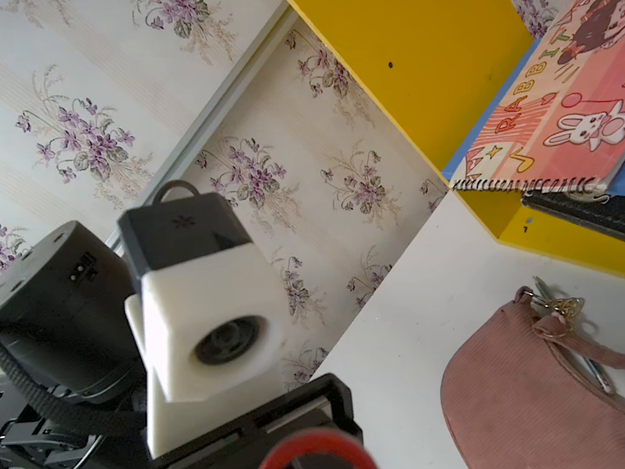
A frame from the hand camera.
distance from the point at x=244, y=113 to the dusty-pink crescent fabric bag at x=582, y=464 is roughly 62.9 cm
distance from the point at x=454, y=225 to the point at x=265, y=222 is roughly 32.7 cm
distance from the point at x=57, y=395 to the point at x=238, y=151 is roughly 55.3 cm
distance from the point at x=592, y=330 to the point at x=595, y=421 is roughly 9.2 cm
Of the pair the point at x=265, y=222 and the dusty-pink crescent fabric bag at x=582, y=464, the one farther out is the point at x=265, y=222.
